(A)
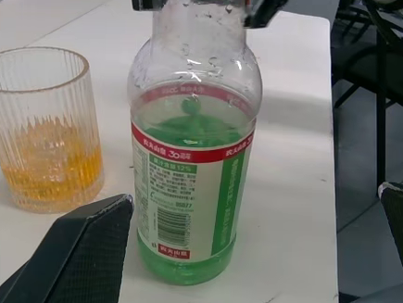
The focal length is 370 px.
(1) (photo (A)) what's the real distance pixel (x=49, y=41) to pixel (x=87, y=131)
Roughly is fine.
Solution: around 31 centimeters
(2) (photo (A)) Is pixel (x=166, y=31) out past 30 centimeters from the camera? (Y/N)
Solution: N
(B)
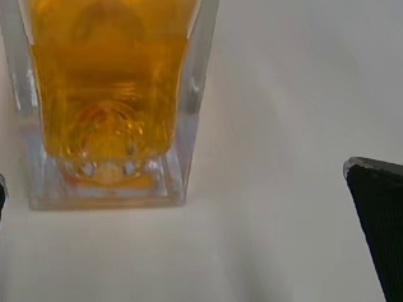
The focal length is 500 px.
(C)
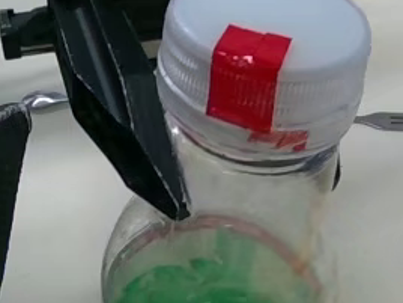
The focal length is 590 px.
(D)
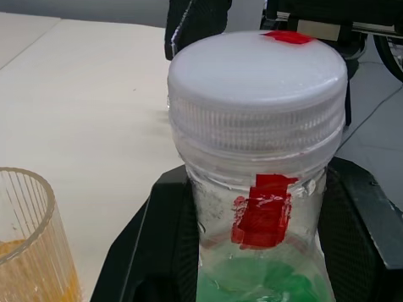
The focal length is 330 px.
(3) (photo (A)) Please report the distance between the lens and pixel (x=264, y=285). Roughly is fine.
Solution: around 22 centimeters
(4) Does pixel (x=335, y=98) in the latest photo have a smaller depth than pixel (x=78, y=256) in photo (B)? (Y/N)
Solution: Y
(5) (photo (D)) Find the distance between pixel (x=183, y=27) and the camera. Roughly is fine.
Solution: around 9 centimeters
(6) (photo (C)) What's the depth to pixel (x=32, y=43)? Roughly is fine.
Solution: around 24 centimeters
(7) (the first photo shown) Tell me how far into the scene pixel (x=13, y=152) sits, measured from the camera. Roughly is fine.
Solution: around 23 centimeters
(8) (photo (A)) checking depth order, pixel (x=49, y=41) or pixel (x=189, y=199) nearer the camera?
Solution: pixel (x=189, y=199)
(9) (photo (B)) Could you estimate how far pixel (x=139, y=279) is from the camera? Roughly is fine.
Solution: around 15 centimeters
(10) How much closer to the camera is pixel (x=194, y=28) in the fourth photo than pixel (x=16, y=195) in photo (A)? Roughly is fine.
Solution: 15 centimeters
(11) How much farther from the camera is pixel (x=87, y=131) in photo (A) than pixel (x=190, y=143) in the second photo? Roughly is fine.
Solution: 6 centimeters
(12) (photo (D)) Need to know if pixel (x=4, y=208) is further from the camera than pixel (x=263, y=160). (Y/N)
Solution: Y
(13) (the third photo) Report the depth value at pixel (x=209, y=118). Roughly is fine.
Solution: around 10 centimeters
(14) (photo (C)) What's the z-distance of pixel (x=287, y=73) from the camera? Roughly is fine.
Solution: around 9 centimeters
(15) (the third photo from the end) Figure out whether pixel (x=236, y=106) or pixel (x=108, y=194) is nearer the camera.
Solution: pixel (x=108, y=194)
